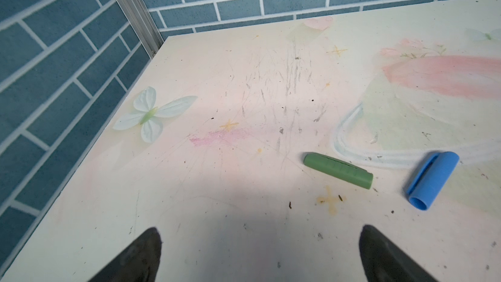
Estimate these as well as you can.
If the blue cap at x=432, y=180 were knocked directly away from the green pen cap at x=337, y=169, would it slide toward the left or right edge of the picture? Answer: right
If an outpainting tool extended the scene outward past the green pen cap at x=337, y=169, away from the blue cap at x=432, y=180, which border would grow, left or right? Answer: left
